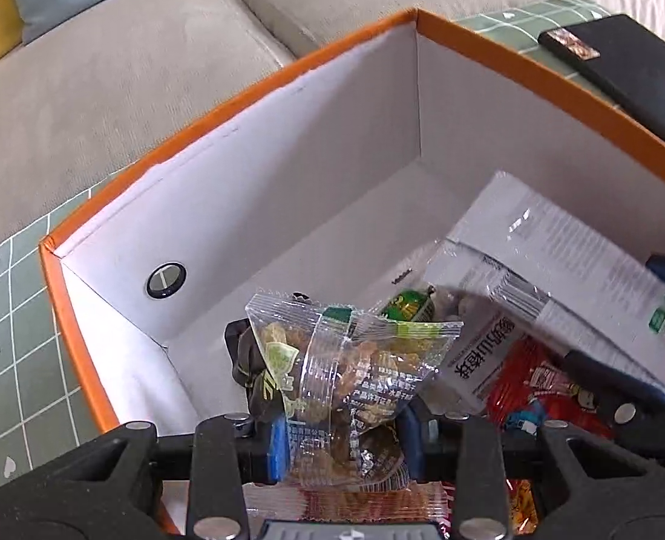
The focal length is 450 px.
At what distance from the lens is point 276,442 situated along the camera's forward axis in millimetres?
99

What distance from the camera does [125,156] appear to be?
369 millimetres

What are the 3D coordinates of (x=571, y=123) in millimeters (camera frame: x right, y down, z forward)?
(102, -64, 167)

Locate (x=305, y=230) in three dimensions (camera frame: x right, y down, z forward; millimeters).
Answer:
(-16, -23, 257)

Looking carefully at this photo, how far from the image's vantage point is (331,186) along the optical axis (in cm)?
24.8

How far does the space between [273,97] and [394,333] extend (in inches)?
4.63

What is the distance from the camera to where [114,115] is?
397 millimetres

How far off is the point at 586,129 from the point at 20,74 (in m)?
0.711

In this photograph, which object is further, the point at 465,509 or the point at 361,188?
the point at 361,188

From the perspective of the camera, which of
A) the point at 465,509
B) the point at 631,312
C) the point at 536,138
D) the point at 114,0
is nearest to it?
the point at 465,509

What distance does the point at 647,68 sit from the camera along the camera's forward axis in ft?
0.986

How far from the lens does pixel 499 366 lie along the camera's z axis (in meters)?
0.190

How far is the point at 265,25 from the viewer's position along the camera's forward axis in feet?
1.547

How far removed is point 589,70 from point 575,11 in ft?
0.473

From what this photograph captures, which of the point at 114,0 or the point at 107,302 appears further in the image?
the point at 114,0

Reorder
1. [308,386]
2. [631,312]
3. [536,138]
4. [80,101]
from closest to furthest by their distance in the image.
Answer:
[308,386]
[631,312]
[536,138]
[80,101]

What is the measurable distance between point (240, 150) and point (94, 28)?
535 millimetres

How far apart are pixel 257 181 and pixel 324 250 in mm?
68

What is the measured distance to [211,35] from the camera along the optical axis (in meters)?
0.446

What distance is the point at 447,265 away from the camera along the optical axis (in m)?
0.181

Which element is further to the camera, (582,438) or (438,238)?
(438,238)

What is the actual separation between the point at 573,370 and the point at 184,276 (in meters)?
0.180

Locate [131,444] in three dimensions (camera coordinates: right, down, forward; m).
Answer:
(-0.043, 0.036, 0.083)
